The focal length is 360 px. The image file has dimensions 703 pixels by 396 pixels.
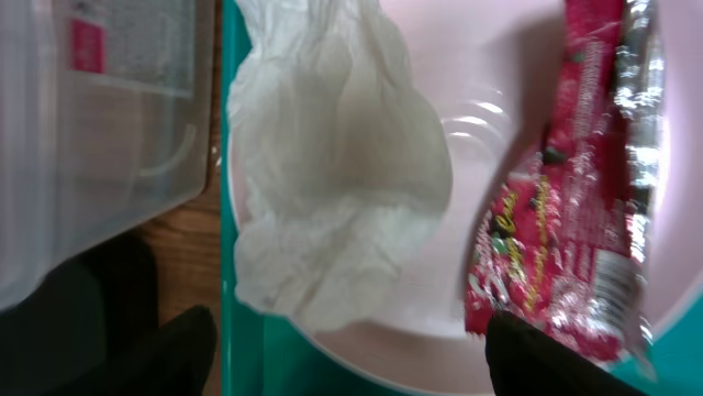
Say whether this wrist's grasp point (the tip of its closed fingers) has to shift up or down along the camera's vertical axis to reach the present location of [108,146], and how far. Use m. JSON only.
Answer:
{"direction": "up", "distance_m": 0.048}

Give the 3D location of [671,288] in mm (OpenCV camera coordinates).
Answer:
(123, 34, 136)

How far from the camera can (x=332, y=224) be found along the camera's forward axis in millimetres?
141

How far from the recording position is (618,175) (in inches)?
4.75

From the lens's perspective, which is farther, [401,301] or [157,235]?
[157,235]

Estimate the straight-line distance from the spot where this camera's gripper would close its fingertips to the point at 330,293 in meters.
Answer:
0.06

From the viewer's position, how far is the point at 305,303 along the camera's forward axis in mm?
157

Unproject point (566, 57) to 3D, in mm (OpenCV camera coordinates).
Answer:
(68, -45, 112)

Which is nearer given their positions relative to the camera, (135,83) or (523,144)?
(135,83)

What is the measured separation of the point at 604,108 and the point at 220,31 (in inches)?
6.13

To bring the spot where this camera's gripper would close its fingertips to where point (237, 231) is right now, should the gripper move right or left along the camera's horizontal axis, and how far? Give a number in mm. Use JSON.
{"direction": "left", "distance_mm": 49}

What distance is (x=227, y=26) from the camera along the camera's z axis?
0.15 metres

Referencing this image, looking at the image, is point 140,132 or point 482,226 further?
point 482,226

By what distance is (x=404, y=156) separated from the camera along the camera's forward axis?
0.13m

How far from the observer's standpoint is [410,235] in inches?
5.58

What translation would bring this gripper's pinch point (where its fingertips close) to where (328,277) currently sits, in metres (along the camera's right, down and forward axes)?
(-0.009, 0.000, 0.057)

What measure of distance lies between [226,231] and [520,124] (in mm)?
136

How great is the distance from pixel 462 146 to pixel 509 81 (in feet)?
0.10

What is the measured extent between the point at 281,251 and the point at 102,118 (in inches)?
3.05

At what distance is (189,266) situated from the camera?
19.0 cm

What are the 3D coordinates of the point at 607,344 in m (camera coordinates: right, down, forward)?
(0.101, 0.058, 0.140)

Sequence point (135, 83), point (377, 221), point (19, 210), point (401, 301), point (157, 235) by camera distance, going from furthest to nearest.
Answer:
1. point (157, 235)
2. point (401, 301)
3. point (377, 221)
4. point (135, 83)
5. point (19, 210)

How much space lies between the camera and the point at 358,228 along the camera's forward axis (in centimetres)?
14.2

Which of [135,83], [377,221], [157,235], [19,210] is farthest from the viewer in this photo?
[157,235]

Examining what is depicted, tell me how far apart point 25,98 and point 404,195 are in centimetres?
10.9

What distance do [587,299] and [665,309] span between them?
2.7 centimetres

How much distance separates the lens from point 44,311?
0.633 ft
